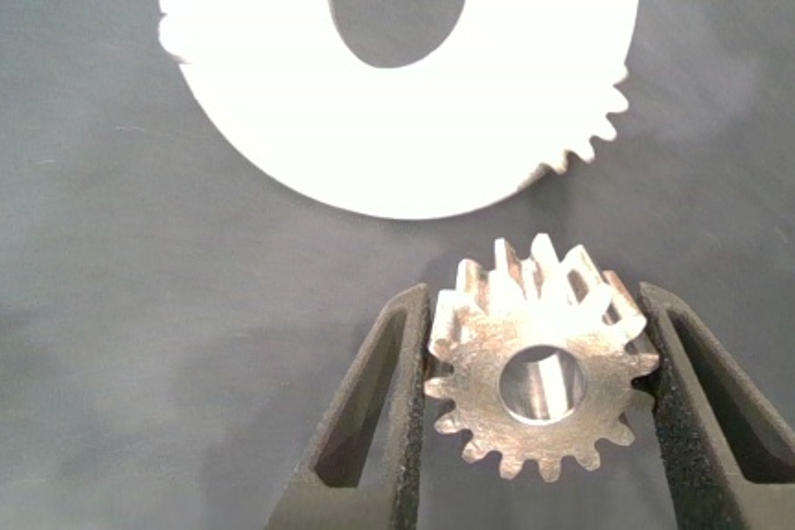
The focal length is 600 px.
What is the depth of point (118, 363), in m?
0.219
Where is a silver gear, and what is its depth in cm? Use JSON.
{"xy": [527, 328], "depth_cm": 10.0}
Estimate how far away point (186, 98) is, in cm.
19.4
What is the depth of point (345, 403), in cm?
8.9
